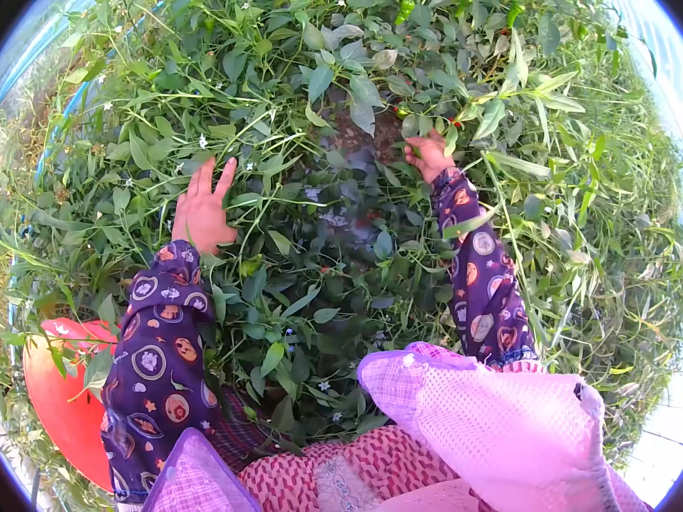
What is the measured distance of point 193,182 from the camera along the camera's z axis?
347mm

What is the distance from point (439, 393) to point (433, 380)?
10mm

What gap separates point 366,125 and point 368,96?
4.1cm

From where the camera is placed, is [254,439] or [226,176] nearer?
[254,439]

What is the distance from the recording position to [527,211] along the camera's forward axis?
323 mm

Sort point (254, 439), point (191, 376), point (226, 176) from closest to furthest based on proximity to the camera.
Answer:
point (191, 376), point (254, 439), point (226, 176)

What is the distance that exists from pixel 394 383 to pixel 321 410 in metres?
0.32

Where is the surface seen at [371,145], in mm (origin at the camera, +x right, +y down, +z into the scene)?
(81, -299, 660)

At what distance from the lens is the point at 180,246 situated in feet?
0.88

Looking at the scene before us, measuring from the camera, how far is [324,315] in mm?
346

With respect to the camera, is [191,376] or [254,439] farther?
[254,439]

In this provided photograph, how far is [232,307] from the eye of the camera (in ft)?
1.04

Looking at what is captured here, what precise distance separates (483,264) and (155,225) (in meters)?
0.50

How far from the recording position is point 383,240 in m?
0.38

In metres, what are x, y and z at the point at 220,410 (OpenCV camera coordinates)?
(-0.138, 0.176, 0.237)

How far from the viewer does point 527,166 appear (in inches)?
11.41

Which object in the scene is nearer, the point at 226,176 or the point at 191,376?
the point at 191,376

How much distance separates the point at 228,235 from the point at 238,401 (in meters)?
0.23

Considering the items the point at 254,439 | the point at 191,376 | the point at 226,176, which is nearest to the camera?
the point at 191,376

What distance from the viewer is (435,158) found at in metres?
0.40

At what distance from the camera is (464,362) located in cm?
11.5

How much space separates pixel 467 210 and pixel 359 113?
0.688 feet

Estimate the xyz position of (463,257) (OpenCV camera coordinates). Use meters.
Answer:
(0.166, 0.002, 0.329)
